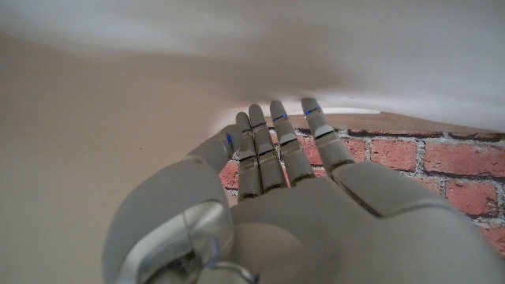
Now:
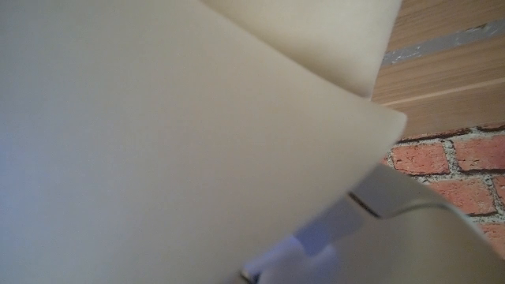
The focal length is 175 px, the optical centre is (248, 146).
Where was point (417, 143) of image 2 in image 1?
[396, 139]
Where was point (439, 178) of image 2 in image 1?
[404, 174]
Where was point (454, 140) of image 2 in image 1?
[427, 141]
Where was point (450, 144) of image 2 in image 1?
[423, 145]
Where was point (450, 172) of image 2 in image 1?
[415, 170]
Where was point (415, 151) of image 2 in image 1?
[392, 146]
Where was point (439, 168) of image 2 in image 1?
[407, 165]
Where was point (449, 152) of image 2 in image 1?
[419, 152]
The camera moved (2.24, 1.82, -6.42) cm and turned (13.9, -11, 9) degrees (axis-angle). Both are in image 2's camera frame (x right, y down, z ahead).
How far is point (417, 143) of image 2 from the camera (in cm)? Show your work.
Same point in image 1: (396, 139)
Lens distortion: small
Without the rotation = (396, 139) rotated by (-13.9, 11, -9) degrees = (466, 153)
Disparity in x = 466 − 417 = 49 px
Pixels from centre = 466 − 248 = 218 px
Depth = (focal length × move right − pixels from centre × move ahead) / disparity = (175 × 2.24 − 218 × (-6.42)) / 49 = (392 − (-1399.56)) / 49 = 1791.56 / 49 = 36.6 cm
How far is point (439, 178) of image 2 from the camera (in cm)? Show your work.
Same point in image 1: (404, 174)
Lens distortion: small
Without the rotation = (404, 174) rotated by (-13.9, 11, -9) degrees = (499, 196)
Disparity in x = 499 − 439 = 60 px
Pixels from centre = 499 − 248 = 251 px
Depth = (focal length × move right − pixels from centre × move ahead) / disparity = (175 × 2.24 − 251 × (-6.42)) / 60 = (392 − (-1611.42)) / 60 = 2003.42 / 60 = 33.4 cm
